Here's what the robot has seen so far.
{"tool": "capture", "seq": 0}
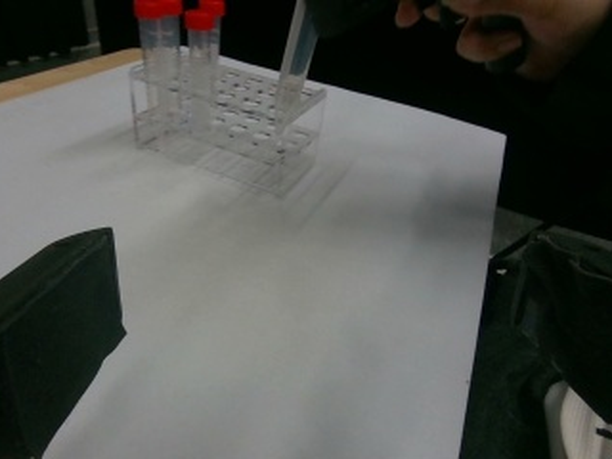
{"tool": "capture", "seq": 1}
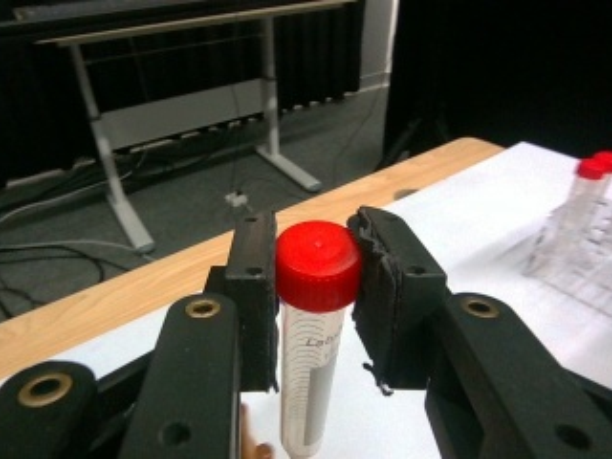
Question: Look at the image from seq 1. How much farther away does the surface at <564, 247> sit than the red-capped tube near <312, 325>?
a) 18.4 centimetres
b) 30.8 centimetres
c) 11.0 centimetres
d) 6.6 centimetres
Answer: b)

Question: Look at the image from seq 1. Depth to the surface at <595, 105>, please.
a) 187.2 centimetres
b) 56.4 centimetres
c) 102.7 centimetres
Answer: c)

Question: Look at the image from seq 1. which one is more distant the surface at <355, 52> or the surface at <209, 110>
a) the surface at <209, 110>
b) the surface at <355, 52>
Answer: b)

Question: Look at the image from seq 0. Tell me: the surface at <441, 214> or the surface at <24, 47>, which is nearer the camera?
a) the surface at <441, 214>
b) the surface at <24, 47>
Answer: a)

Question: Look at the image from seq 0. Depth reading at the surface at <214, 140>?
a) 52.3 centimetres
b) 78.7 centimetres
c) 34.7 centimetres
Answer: c)

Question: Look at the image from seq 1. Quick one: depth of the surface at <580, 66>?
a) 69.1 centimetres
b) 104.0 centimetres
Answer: b)

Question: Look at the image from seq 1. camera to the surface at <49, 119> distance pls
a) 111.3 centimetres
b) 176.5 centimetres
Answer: b)

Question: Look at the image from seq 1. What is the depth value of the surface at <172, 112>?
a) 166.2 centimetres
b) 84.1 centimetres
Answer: a)

